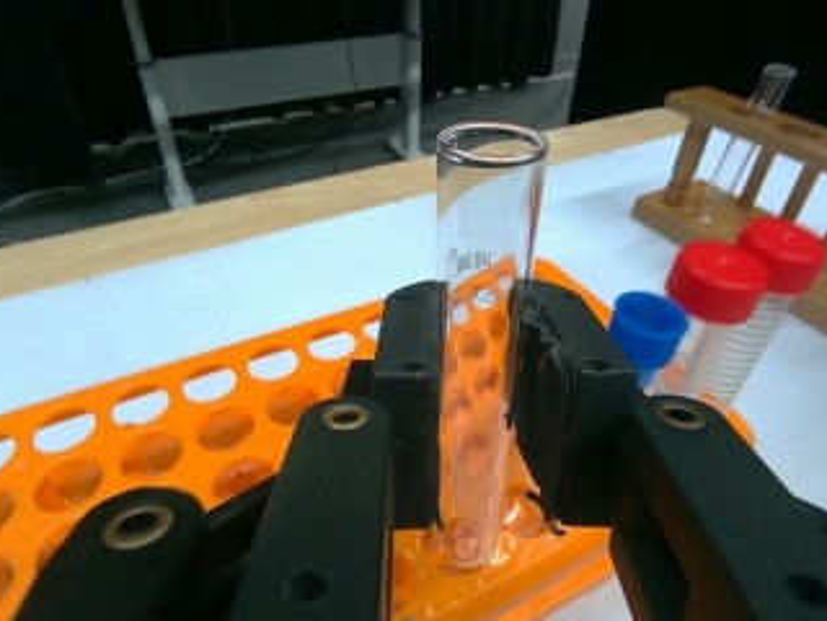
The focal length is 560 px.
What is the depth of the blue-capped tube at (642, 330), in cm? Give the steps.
True size ≈ 1.6 cm
Edges: (613, 306), (672, 356)
Size in pixels = sqrt((672 - 613)^2 + (356 - 306)^2) = 77 px
Depth = focal length * true size / size in pixels = 560 * 1.6 / 77 = 11.6 cm
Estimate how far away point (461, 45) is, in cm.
226.5
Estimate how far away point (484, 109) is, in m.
2.290
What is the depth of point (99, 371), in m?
0.262
